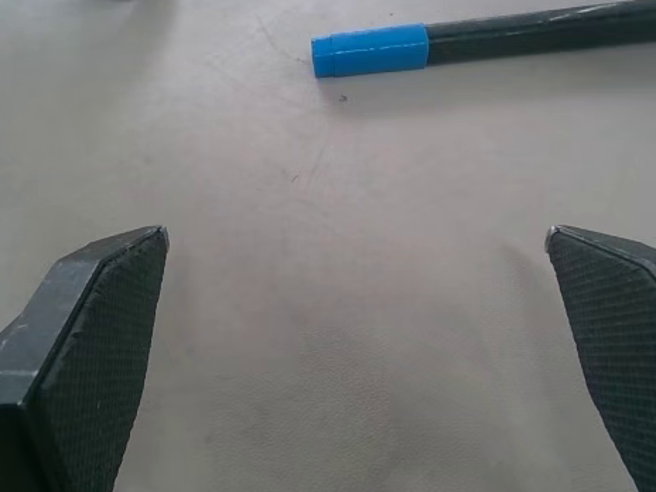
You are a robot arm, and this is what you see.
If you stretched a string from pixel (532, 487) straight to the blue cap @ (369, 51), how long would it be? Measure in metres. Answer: Roughly 0.112 metres.
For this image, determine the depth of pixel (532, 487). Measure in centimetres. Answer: Roughly 9.9 centimetres.
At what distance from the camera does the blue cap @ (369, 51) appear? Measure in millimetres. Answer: Roughly 153 millimetres.
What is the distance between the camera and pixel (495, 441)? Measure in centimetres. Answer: Roughly 10.3 centimetres.
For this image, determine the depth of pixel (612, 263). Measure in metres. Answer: Roughly 0.083 metres.
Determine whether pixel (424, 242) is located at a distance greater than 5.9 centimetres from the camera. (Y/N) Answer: Y.
